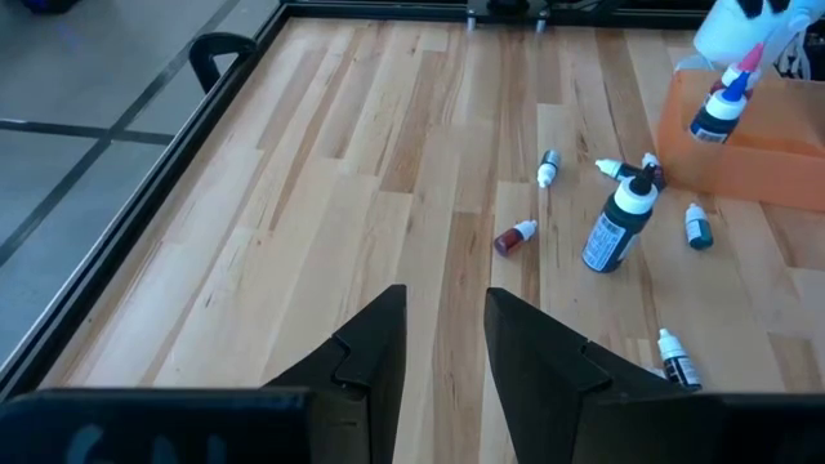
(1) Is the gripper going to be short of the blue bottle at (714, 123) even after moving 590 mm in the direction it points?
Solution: no
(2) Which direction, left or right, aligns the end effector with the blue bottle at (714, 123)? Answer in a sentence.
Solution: Relative to the end effector, the blue bottle at (714, 123) falls on the right.
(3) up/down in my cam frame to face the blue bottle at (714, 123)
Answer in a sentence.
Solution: For the jaws to point directly at the blue bottle at (714, 123), the camera frame direction is up.
